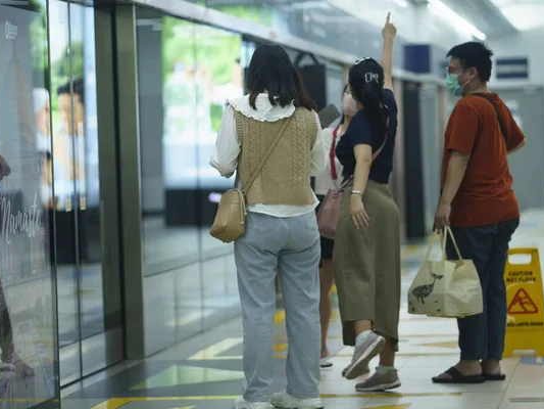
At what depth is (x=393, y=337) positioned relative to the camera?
8.86m

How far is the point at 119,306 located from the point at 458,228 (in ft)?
9.23

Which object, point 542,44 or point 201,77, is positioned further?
point 542,44

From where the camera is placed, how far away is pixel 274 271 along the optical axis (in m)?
8.00

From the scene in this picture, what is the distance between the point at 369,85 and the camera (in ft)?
28.2

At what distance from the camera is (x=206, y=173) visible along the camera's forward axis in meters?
13.8

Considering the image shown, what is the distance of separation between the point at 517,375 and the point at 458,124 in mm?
1403

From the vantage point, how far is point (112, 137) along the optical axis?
1117 centimetres

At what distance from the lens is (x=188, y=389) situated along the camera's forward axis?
378 inches

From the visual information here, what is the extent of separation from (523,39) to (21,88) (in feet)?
117

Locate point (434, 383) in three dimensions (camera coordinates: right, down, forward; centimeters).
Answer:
(82, 91, 928)

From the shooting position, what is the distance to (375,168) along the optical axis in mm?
8723

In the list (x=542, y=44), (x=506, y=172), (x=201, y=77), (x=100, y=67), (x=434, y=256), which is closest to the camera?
(x=506, y=172)

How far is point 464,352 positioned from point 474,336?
0.31ft

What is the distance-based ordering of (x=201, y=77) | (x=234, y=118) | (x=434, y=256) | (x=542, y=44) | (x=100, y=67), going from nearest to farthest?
(x=234, y=118) < (x=100, y=67) < (x=201, y=77) < (x=434, y=256) < (x=542, y=44)

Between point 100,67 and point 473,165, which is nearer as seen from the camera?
point 473,165

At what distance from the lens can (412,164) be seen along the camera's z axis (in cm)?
2663

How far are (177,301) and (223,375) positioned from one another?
2.27m

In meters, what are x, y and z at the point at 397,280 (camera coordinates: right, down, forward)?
(0.60, 0.37, 8.79)

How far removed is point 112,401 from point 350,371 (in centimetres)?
160

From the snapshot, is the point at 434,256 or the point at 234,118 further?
the point at 434,256

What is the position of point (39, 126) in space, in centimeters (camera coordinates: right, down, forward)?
(-100, -33, 782)

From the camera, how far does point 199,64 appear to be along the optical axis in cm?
1331
